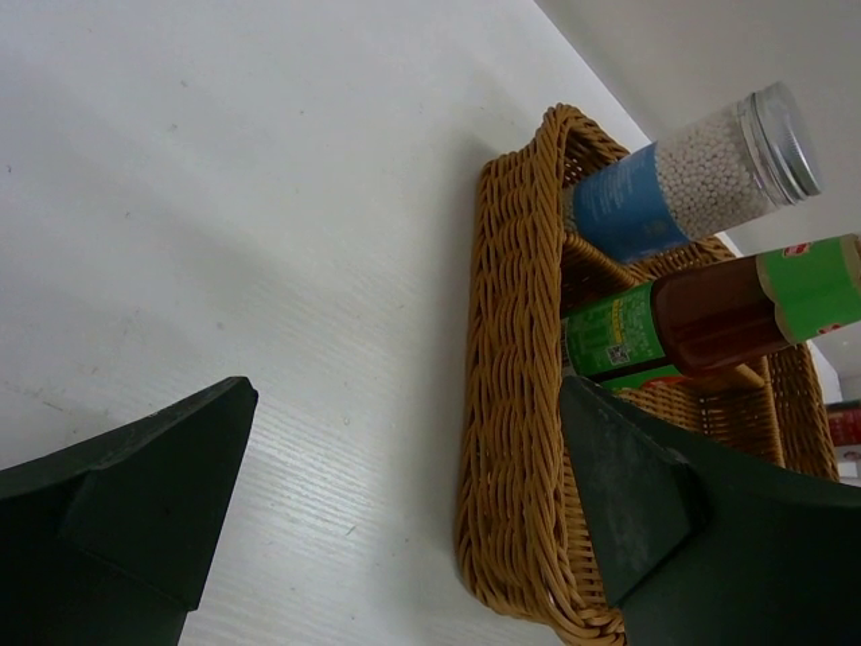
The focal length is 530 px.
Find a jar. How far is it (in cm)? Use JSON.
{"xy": [740, 164], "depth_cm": 24.3}
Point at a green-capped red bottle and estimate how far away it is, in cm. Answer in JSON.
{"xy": [697, 322], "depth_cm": 23.2}
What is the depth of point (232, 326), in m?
0.21
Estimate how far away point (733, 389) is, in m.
0.42
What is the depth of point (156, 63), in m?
0.22
